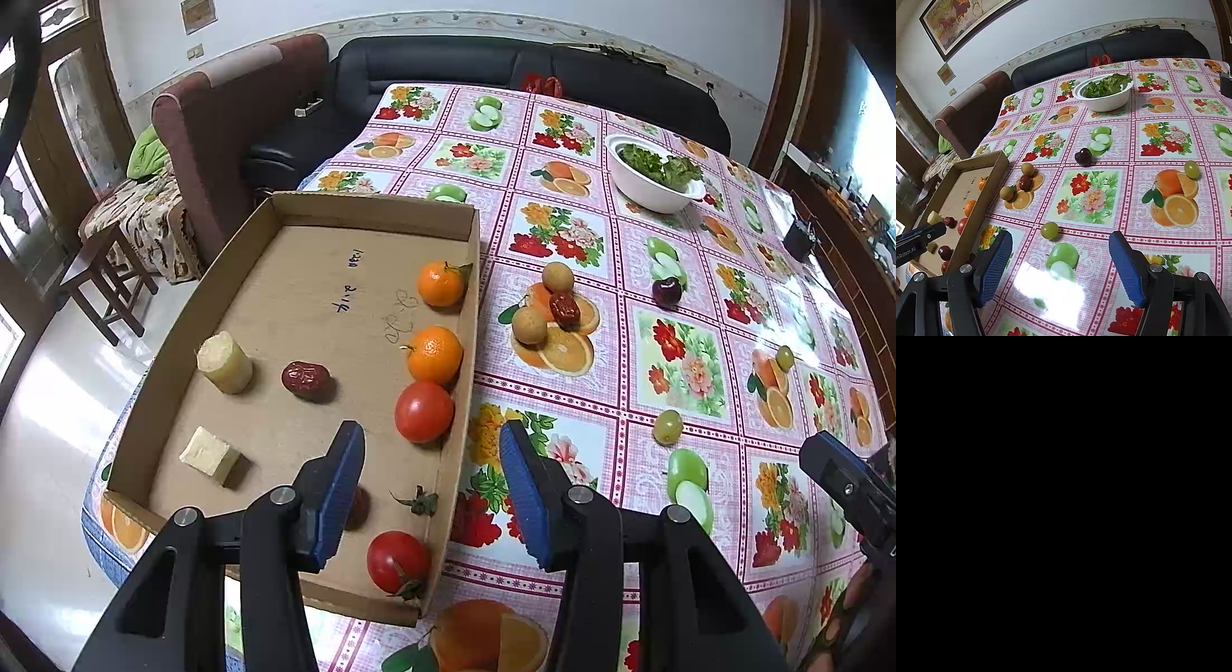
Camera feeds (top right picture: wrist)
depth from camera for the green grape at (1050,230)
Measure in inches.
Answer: 8.6 in
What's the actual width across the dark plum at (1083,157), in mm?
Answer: 28 mm
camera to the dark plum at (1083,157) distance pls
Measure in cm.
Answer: 27.9 cm
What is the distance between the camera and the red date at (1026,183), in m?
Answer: 0.307 m
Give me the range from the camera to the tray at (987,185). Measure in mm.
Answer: 317 mm
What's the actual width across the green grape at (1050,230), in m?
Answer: 0.024 m
